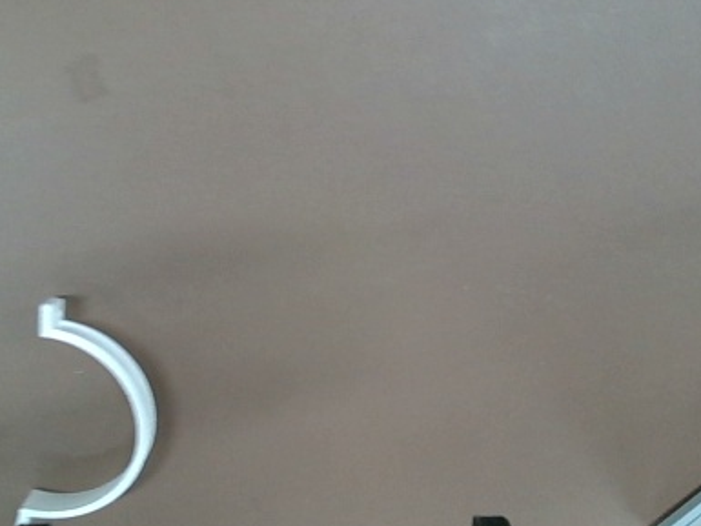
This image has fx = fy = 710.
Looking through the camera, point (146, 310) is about 535 millimeters away.
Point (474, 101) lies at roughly 508 millimeters from the camera.
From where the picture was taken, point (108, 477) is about 565 millimeters away.
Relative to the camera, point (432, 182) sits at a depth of 519 millimeters.
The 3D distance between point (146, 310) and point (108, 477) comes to 149 millimeters.
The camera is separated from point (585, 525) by 581 millimeters.
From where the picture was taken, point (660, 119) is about 513 millimeters away.
